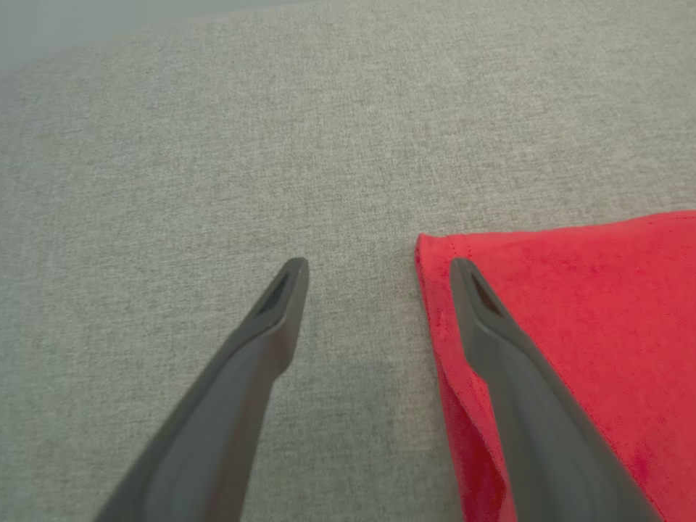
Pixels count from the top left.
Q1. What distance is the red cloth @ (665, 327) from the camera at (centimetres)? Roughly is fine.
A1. 12 cm.

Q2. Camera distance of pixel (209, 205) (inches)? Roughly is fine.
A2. 6 in.

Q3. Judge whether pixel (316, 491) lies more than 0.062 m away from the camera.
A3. Yes.

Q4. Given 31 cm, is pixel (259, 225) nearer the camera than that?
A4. Yes.

